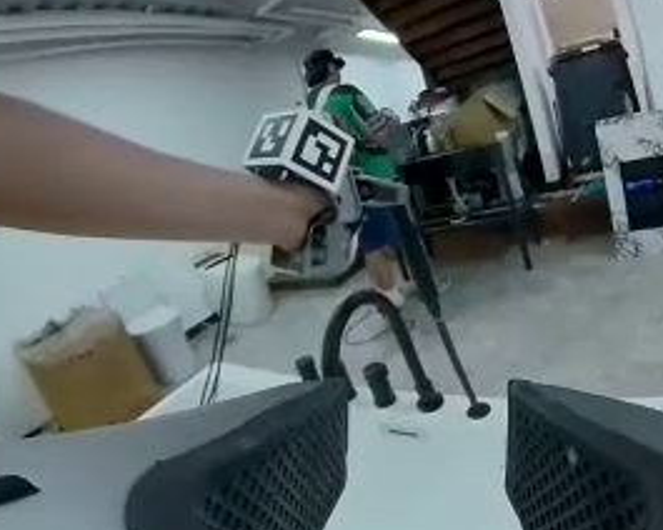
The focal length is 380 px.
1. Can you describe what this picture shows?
A gripper's-eye view of a cluttered room shows a white surface with a curved black faucet, an arm holding a device topped with a black-and-white marker cube, and a person in a green top standing in the background.
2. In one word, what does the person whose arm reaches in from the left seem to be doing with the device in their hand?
Holding
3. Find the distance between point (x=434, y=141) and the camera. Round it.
263cm
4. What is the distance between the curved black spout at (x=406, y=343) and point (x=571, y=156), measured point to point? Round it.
248cm
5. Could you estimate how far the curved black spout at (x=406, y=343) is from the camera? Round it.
66cm
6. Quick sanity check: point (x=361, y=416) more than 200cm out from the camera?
No
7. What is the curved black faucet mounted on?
A white surface
